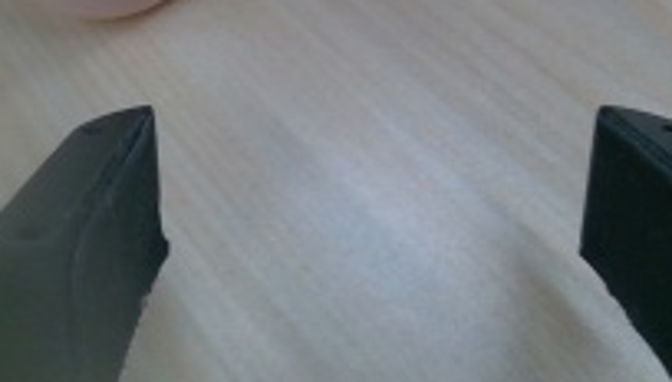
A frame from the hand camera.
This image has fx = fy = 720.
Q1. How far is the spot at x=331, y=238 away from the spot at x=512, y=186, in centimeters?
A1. 3.5 centimeters.

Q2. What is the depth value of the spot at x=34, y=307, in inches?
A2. 2.6 inches.

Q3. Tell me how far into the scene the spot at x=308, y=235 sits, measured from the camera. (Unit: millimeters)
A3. 129 millimeters.

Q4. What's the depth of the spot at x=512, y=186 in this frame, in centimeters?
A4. 13.3 centimeters.

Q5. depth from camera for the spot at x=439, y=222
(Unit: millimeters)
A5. 130 millimeters.

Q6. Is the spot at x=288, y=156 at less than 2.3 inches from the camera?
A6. No.

